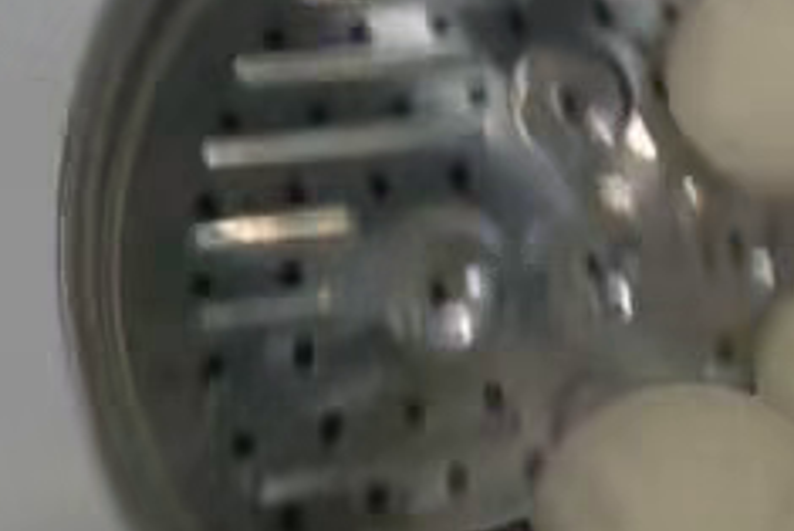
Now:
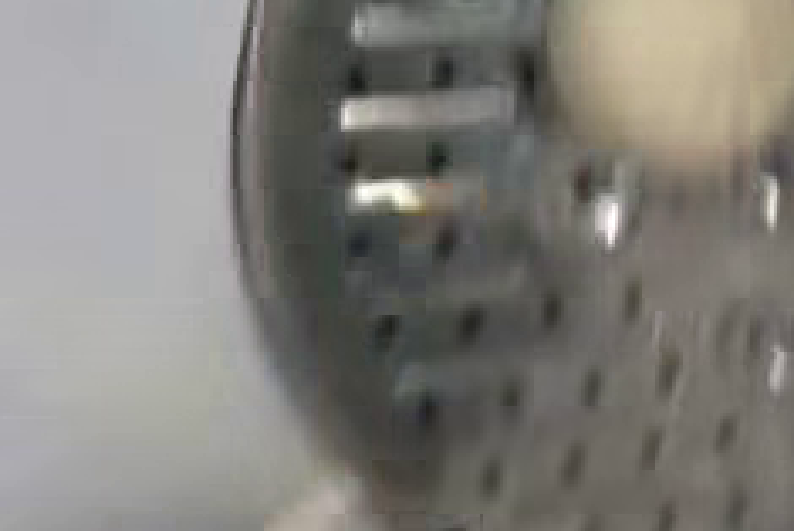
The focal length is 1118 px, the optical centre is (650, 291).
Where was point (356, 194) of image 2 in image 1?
[210, 312]
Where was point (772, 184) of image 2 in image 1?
[625, 278]
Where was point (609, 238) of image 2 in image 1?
[466, 339]
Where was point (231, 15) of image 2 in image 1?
hidden
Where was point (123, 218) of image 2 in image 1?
[14, 338]
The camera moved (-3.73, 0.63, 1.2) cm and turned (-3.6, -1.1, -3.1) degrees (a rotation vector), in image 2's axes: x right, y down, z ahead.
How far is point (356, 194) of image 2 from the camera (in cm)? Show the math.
In image 1: (210, 312)
Lens distortion: small
Without the rotation = (210, 312) rotated by (3.6, 1.1, 3.1) degrees = (235, 219)
Disparity in x = 235 − 356 = -121 px
Pixels from centre = 235 − 650 = -415 px
Depth = (focal length × move right − pixels from centre × move ahead) ÷ disparity = (1118 × (-3.73) − (-415) × 1.2) ÷ (-121) = (-4170.14 − (-498)) ÷ (-121) = -3672.14 ÷ (-121) = 30.3 cm
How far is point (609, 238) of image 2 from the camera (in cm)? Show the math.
In image 1: (466, 339)
Lens distortion: small
Without the rotation = (466, 339) rotated by (3.6, 1.1, 3.1) degrees = (488, 259)
Disparity in x = 488 − 609 = -121 px
Pixels from centre = 488 − 650 = -162 px
Depth = (focal length × move right − pixels from centre × move ahead) ÷ disparity = (1118 × (-3.73) − (-162) × 1.2) ÷ (-121) = (-4170.14 − (-194.4)) ÷ (-121) = -3975.74 ÷ (-121) = 32.9 cm
